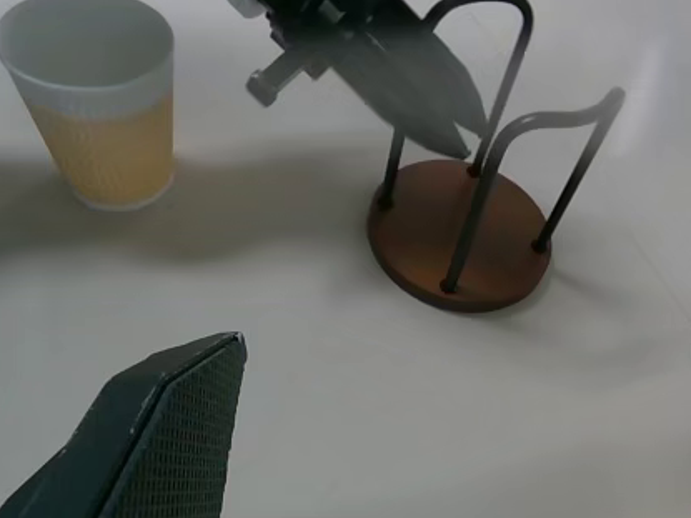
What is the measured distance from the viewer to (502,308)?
13.55 inches

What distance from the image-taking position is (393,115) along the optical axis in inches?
12.27

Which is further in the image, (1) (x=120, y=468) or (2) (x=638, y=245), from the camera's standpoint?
(2) (x=638, y=245)

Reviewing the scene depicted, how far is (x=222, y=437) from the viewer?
0.308 ft

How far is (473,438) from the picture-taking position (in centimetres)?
29.9

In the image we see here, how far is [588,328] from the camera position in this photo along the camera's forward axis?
0.343 metres

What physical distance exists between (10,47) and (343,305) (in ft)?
0.602

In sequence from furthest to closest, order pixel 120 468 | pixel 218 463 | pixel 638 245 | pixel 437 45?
pixel 638 245 > pixel 437 45 > pixel 218 463 > pixel 120 468

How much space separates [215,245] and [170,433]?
0.278m

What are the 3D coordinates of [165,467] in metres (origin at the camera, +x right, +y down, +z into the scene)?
(-0.019, 0.023, 0.072)

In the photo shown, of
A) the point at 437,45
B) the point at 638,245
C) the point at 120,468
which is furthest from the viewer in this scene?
the point at 638,245

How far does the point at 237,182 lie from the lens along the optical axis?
374mm

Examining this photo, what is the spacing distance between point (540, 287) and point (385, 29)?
162 millimetres

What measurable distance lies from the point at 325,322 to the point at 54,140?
0.151m

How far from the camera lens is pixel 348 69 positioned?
29.5 centimetres

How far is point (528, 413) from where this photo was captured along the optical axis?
310 millimetres

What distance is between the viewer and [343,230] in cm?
36.3

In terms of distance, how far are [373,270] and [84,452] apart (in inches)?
11.21

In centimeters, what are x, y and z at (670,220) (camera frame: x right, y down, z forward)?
(20.5, -2.5, 39.8)

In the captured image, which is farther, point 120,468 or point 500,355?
point 500,355

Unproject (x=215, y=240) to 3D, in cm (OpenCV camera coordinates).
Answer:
(-6.6, -0.9, 34.9)

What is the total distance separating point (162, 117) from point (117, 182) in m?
0.043
